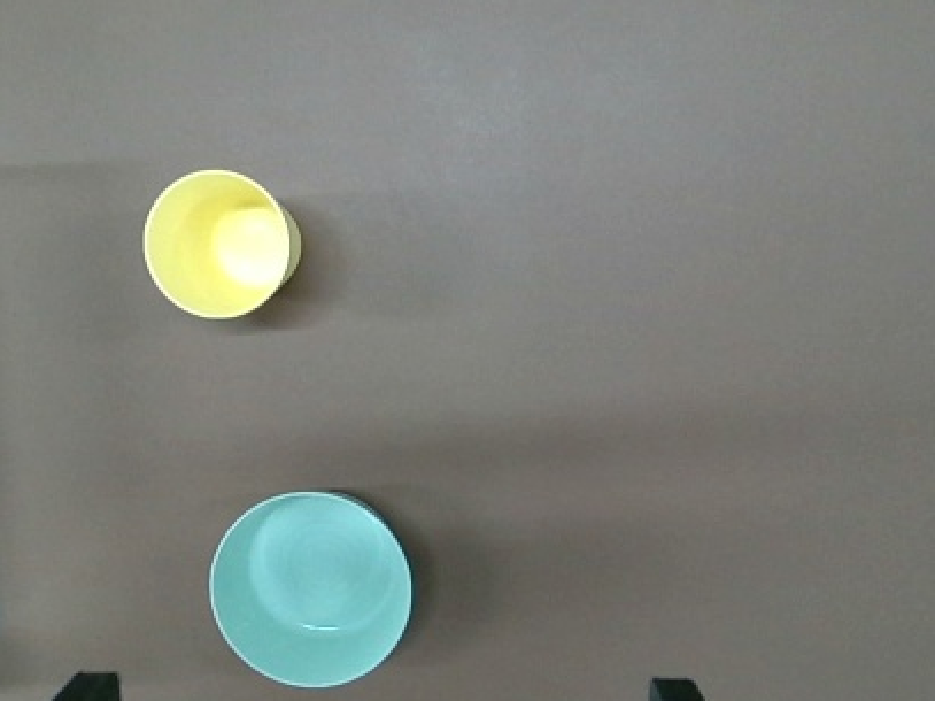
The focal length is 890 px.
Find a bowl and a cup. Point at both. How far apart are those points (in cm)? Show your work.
Bowl: pixel (304, 589), depth ≈ 57.5 cm
Cup: pixel (217, 242), depth ≈ 53.1 cm
Difference in the image plane ≈ 22.3 cm
Depth difference = 57.5 - 53.1 = 4.4 cm
Distance = √(difference in the image plane² + depth difference²) = √(22.3² + 4.4²) = 22.7 cm
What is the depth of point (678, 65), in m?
0.517
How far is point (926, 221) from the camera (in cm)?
52.5
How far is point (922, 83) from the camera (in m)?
0.513
